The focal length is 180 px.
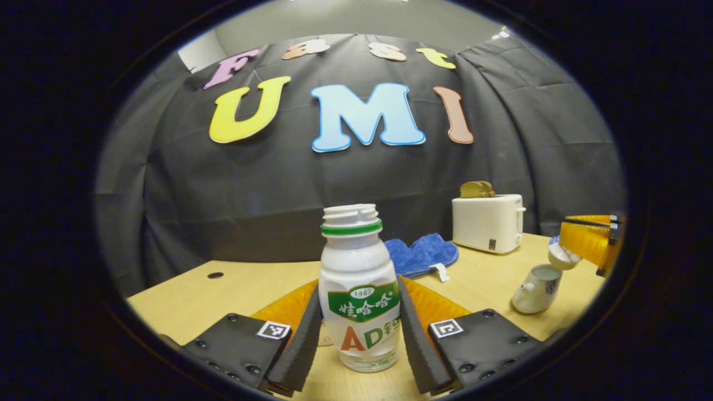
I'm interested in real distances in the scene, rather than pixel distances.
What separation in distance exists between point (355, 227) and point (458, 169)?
549 millimetres

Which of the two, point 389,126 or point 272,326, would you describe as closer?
point 272,326

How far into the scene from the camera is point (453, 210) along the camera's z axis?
1.571 feet

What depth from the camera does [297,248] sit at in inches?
20.19

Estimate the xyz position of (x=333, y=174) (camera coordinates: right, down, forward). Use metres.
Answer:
(-0.065, -0.098, 0.498)

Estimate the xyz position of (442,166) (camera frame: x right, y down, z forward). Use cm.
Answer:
(27.3, -13.7, 50.5)

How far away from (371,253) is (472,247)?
1.446 ft

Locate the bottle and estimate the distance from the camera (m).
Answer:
(359,289), 0.083 m

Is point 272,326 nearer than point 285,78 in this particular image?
Yes

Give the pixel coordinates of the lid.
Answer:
(561, 257)

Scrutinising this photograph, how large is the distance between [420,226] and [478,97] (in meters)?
0.710

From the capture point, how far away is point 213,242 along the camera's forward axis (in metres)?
0.489

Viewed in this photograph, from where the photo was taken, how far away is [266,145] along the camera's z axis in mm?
485

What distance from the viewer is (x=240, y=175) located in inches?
19.04

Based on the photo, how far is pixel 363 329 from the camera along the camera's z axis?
8.2 cm

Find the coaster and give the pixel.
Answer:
[324, 340]

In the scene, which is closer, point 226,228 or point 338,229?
point 338,229

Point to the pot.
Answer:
[536, 287]

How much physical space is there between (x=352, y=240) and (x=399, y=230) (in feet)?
1.484

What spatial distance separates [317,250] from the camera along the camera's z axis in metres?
0.512

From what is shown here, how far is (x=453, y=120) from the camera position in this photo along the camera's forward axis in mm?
498

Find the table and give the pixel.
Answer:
(223, 284)
